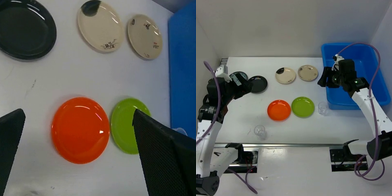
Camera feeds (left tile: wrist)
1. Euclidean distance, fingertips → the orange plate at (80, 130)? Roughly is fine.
From the end effector fingertips to the orange plate at (80, 130) it is 30 centimeters.
